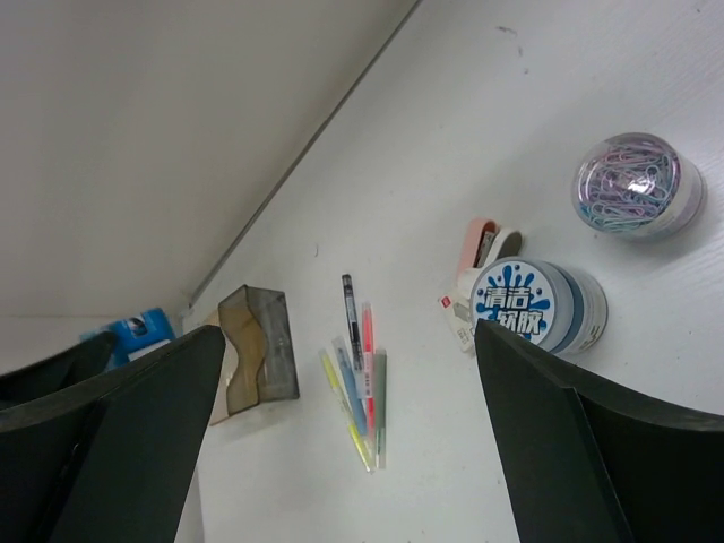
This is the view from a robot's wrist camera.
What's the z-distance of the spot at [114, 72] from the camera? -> It's roughly 0.479 m from the lens.
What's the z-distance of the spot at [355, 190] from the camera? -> It's roughly 0.532 m from the lens.
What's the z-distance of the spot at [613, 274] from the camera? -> It's roughly 0.303 m from the lens.
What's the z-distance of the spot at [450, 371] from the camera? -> It's roughly 0.402 m from the lens.
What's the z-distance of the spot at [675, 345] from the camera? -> It's roughly 0.272 m from the lens.
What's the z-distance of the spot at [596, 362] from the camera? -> It's roughly 0.306 m from the lens.
